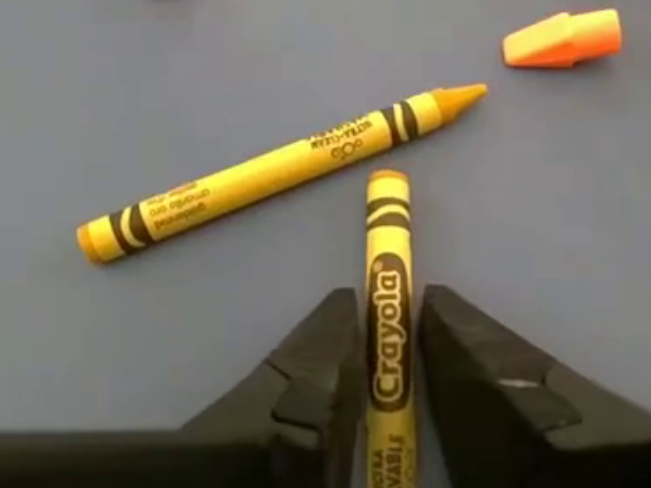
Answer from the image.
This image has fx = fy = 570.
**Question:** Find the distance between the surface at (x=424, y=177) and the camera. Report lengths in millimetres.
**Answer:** 123 millimetres

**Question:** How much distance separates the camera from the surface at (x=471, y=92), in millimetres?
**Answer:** 127 millimetres

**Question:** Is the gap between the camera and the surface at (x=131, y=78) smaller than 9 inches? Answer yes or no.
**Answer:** yes

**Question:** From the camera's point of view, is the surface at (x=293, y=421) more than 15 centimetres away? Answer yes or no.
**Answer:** no

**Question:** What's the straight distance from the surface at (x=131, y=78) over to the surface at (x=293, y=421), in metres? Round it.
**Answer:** 0.11 metres

